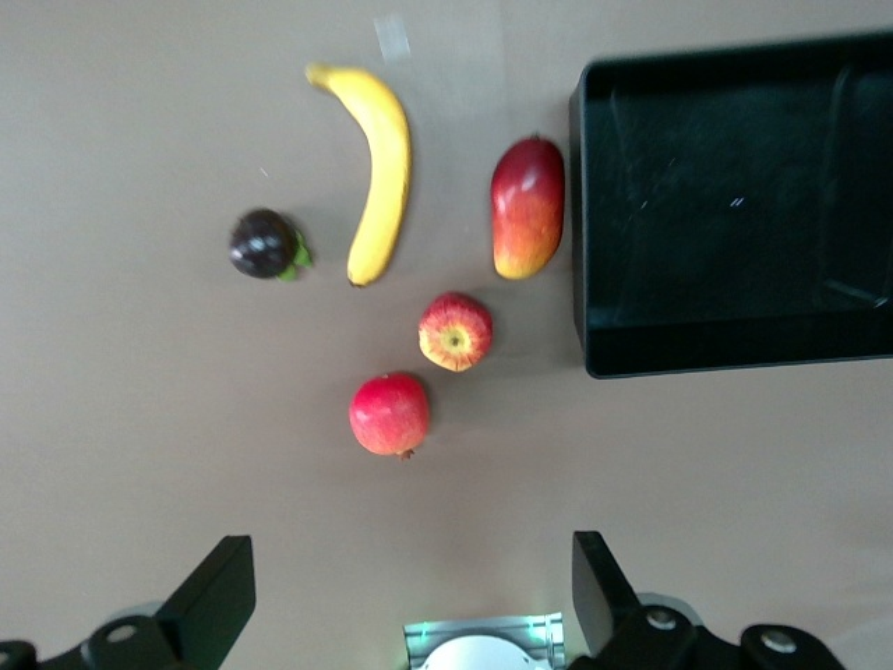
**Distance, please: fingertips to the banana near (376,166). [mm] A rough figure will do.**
367 mm.

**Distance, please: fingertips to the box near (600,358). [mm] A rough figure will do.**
345 mm.

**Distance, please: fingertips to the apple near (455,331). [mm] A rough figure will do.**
325 mm.

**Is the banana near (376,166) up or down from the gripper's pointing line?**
Up.

